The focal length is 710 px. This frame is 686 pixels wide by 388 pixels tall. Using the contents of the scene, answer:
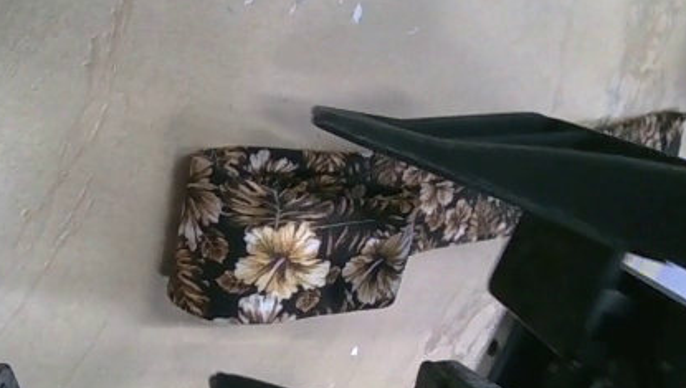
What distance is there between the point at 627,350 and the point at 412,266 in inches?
6.53

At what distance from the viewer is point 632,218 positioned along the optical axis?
6.60 inches

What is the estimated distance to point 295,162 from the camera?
0.788ft

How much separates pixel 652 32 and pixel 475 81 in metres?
0.21

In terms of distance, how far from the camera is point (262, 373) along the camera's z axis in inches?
11.55

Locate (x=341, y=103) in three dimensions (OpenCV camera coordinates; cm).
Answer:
(-0.1, -3.3, 27.1)

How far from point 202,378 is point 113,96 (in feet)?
0.40

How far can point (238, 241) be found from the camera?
0.665ft

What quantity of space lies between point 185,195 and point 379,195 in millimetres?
78

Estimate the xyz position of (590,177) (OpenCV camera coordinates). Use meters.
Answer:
(0.058, -0.003, 0.175)

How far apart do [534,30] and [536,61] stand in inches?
0.72

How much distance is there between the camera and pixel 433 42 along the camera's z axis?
0.997ft

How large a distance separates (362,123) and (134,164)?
0.222 ft

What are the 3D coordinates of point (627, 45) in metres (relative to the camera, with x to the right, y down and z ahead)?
(0.174, -0.091, 0.468)

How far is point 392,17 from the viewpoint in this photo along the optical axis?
0.28 m

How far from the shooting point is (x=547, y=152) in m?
0.18

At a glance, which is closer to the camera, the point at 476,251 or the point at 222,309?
the point at 222,309

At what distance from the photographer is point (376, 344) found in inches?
14.18

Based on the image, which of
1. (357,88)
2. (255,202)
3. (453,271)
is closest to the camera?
(255,202)

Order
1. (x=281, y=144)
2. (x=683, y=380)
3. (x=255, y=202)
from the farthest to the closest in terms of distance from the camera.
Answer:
(x=281, y=144) > (x=255, y=202) > (x=683, y=380)

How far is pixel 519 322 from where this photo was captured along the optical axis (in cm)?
23.5

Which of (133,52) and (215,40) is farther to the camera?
(215,40)

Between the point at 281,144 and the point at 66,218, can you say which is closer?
the point at 66,218
